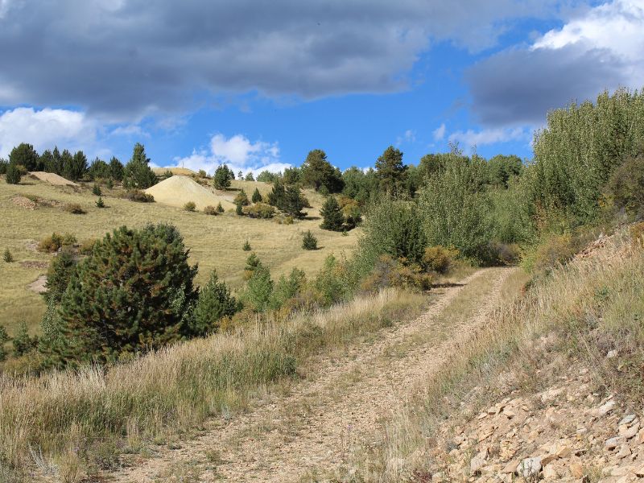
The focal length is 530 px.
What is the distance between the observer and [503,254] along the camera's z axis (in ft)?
116

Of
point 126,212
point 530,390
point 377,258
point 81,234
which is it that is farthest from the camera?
point 126,212

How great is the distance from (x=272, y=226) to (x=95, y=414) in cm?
5842

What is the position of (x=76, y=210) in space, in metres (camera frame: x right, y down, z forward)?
(-28.89, -3.65, 61.97)

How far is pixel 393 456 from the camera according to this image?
535cm

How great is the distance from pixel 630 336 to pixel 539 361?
1.01m

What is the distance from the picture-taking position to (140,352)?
44.2 feet

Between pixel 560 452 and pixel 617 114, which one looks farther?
pixel 617 114

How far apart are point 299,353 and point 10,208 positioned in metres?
60.2

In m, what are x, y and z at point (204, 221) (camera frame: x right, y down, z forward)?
(-14.69, -2.47, 65.94)

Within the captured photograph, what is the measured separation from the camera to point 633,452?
382cm

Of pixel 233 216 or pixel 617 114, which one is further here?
pixel 233 216

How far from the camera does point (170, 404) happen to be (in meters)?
7.73

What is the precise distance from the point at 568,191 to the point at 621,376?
22.9 metres

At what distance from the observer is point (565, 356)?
18.6 ft

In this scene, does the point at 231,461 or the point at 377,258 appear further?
the point at 377,258

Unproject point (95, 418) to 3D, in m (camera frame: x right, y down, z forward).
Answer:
(-3.01, 2.34, 6.98)

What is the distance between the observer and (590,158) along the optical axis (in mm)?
24047

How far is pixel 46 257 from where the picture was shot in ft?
148

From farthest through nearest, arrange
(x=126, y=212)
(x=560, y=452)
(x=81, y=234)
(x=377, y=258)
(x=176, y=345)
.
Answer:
(x=126, y=212) → (x=81, y=234) → (x=377, y=258) → (x=176, y=345) → (x=560, y=452)

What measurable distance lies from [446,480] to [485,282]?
18500 mm

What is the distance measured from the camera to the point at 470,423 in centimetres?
544

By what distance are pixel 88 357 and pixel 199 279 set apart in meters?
24.7
